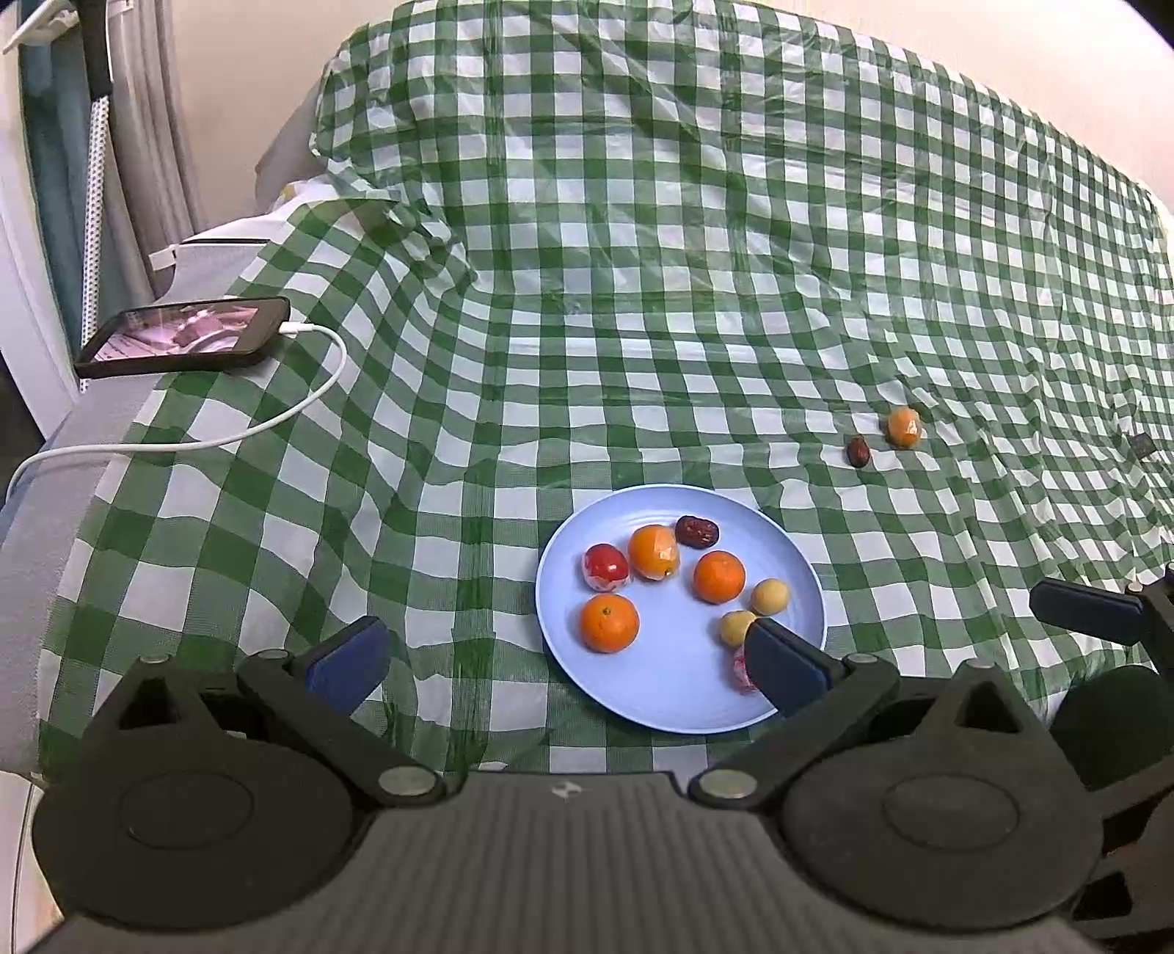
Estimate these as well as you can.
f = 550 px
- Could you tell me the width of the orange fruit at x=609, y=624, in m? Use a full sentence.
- In reality, the orange fruit at x=609, y=624 is 0.036 meters wide.
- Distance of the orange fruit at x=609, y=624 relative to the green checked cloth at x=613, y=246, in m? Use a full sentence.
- The direct distance between the green checked cloth at x=613, y=246 and the orange fruit at x=609, y=624 works out to 0.480 meters.
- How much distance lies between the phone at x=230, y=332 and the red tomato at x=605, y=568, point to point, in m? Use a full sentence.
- As the crow flies, the phone at x=230, y=332 to the red tomato at x=605, y=568 is 0.298 meters.
